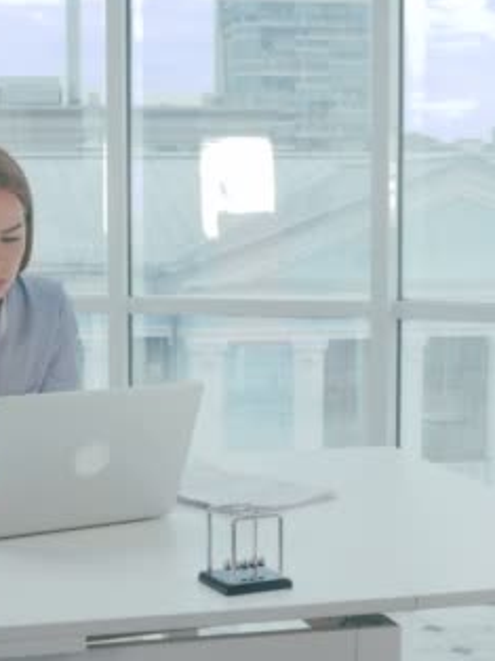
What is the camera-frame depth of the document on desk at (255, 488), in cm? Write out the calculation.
Edge pixels: (185, 470), (332, 499)
Physical span parallel to the image plane ≈ 23.3 cm
Span in pixels = √((332 - 185)² + (499 - 470)²) = 150 px
Focal length ≈ 1270 px
Depth = focal length × physical span / span in pixels = 1270 × 23.3 / 150 = 197.3 cm
